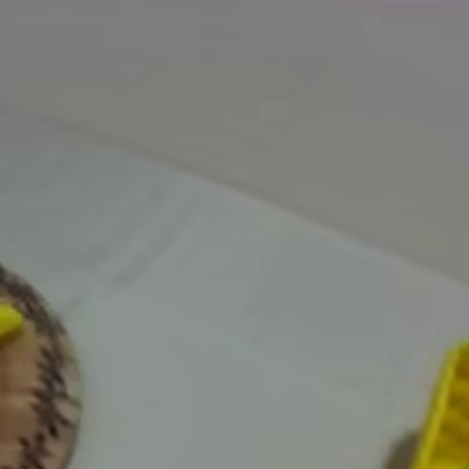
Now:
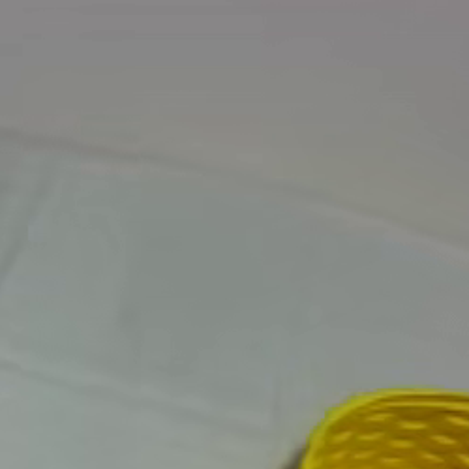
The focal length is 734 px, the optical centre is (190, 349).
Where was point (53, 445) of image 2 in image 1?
[186, 378]
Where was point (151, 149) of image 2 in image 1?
[294, 193]
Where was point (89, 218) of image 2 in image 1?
[236, 230]
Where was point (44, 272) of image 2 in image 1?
[193, 257]
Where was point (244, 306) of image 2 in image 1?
[364, 320]
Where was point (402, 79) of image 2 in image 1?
out of view
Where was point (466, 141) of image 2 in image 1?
out of view
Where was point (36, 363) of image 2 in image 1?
[179, 316]
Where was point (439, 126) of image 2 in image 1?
out of view
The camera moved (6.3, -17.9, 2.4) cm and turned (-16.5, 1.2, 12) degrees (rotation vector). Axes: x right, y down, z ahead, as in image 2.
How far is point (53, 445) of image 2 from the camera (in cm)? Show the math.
Same point in image 1: (186, 378)
Lens distortion: small
Without the rotation = (186, 378) rotated by (16.5, -1.2, -12) degrees = (154, 166)
Shift in y = 166 − 445 = -279 px
Pixels from centre = 166 − 349 = -183 px
Depth = (focal length × move down − pixels from centre × move ahead) ÷ shift = (734 × (-17.9) − (-183) × 2.4) ÷ (-279) = (-13138.6 − (-439.2)) ÷ (-279) = -12699.4 ÷ (-279) = 45.5 cm
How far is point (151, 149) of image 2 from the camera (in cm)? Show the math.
Same point in image 1: (294, 193)
Lens distortion: too large to triangulate
Estimated depth ≈ 56.5 cm
